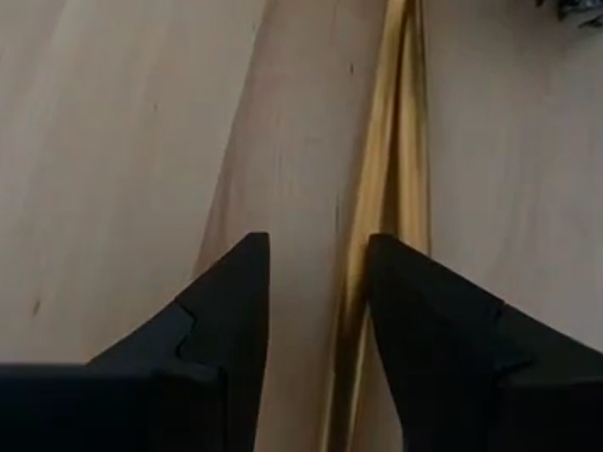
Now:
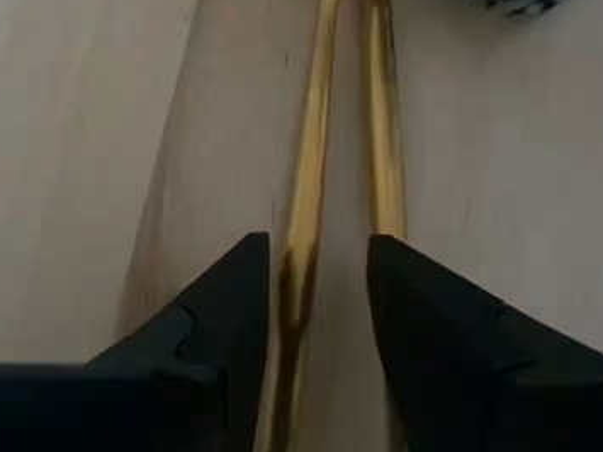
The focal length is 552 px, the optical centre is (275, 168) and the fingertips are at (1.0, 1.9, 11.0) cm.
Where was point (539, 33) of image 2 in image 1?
out of view
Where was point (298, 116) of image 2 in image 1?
[361, 123]
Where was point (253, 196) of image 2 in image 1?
[317, 202]
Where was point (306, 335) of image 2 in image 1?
[362, 342]
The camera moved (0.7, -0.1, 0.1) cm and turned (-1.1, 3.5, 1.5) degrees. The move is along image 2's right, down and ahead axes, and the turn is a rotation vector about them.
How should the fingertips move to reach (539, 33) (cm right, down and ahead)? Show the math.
Same point in image 1: out of view, so can't triangulate
Depth by eye ≈ 14.6 cm
Right of the camera = (x - centre x) × depth / focal length = (539 - 275) × 14.6 / 552 = 7.0 cm
Down from the camera = (y - centre y) × depth / focal length = (33 - 168) × 14.6 / 552 = -3.6 cm
From the fingertips = (right, down, depth) - fingertips = (7.0, -3.6, 14.6) - (1.0, 1.9, 11.0) = (6.0, -5.5, 3.6) cm
Would the fingertips close on that exact spot? no
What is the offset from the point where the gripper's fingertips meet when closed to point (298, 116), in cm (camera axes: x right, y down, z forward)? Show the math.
Same point in image 1: (361, 123)
Lens distortion: small
With the camera's turn undone = (361, 123) rotated by (1.1, -3.5, -1.5) degrees = (326, 111)
Disparity in x = 326 - 298 = 28 px
Pixels from centre = 326 - 275 = 51 px
Depth = (focal length × move right - pixels from centre × move ahead) / disparity = (552 × 0.7 - 51 × 0.1) / 28 = (386.4 - 5.1) / 28 = 381.3 / 28 = 13.6 cm
Right of the camera = (x - centre x) × depth / focal length = (298 - 275) × 13.6 / 552 = 0.6 cm
Down from the camera = (y - centre y) × depth / focal length = (116 - 168) × 13.6 / 552 = -1.3 cm
From the fingertips = (right, down, depth) - fingertips = (0.6, -1.3, 13.6) - (1.0, 1.9, 11.0) = (-0.4, -3.2, 2.6) cm
Would the fingertips close on that exact spot? no
